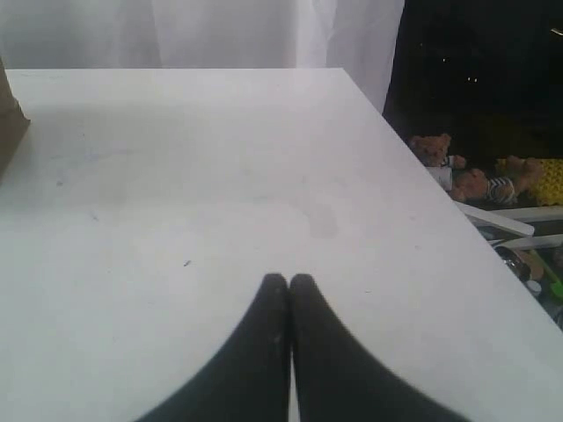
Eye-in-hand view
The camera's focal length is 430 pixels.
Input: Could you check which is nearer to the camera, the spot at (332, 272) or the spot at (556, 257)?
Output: spot at (332, 272)
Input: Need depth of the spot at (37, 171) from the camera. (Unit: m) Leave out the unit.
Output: 0.428
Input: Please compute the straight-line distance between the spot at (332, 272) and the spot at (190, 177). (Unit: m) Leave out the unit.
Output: 0.182
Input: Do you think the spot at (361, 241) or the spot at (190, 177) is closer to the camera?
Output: spot at (361, 241)
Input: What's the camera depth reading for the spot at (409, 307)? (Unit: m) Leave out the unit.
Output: 0.321
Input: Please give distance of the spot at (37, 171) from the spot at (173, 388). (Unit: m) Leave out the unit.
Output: 0.278
